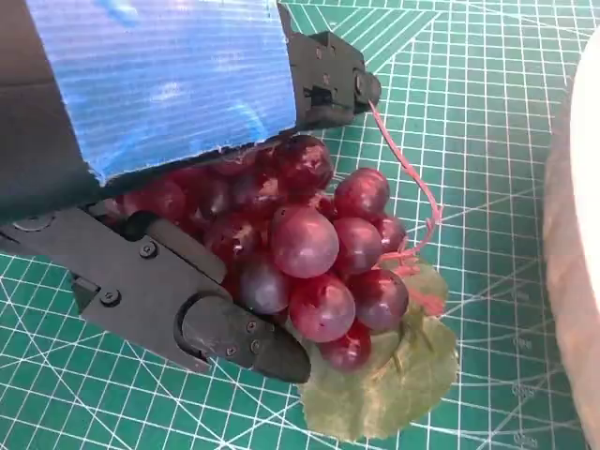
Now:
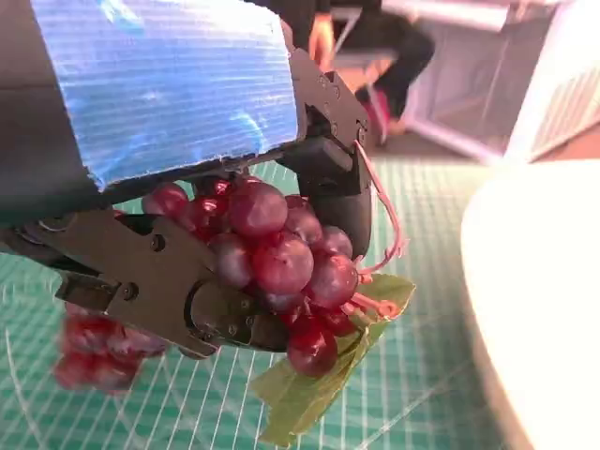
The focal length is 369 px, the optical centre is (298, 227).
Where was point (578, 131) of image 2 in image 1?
out of view
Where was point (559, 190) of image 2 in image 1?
out of view
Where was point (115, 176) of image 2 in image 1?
on the gripper
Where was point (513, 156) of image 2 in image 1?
out of view
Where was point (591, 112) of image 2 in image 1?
out of view
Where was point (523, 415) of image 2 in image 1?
out of view
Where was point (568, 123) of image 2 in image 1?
out of view
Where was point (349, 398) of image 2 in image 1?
hidden
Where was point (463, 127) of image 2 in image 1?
out of view
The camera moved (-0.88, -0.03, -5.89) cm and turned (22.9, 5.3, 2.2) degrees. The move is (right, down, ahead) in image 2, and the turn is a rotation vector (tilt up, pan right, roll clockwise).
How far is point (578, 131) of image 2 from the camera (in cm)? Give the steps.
Match in image 1: out of view, so can't triangulate
Estimated depth ~ 194.1 cm
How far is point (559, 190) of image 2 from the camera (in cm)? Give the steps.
Match in image 1: out of view, so can't triangulate
Estimated depth ~ 24.0 cm
